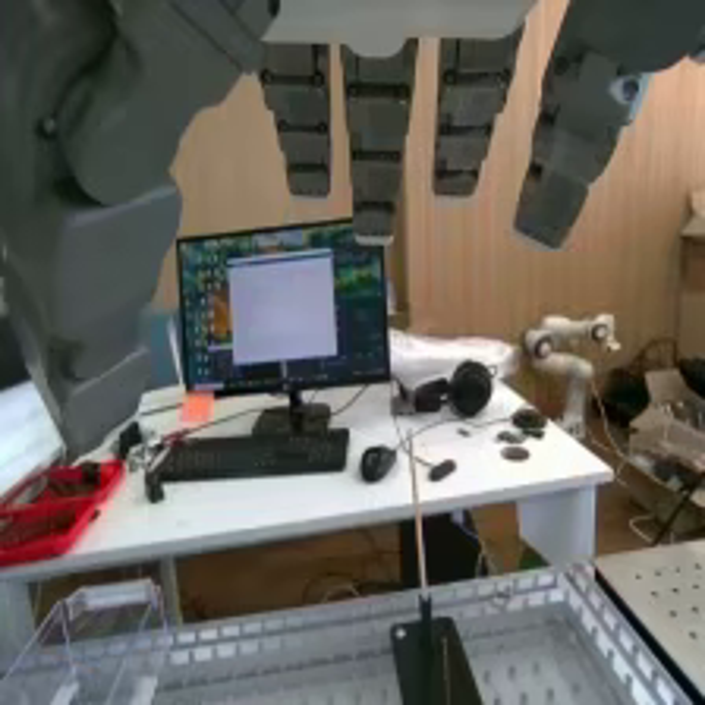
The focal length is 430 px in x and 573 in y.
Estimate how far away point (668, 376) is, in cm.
236.4
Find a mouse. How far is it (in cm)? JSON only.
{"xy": [376, 464], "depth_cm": 87.9}
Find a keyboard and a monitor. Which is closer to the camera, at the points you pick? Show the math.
Keyboard: pixel (303, 454), depth ≈ 97.3 cm
Monitor: pixel (291, 310), depth ≈ 111.3 cm
Depths: 97.3 < 111.3
Closer: keyboard
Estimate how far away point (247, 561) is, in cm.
201.4
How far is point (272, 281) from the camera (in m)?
1.113
